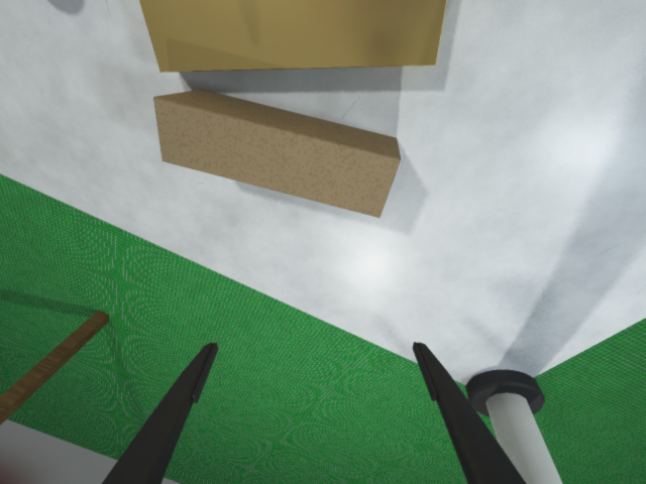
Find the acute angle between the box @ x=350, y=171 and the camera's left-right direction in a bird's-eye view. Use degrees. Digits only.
11

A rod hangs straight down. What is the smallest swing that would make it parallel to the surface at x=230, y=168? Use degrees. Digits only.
90

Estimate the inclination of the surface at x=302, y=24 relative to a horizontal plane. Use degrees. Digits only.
0

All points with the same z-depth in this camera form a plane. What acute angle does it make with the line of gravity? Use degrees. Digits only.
56

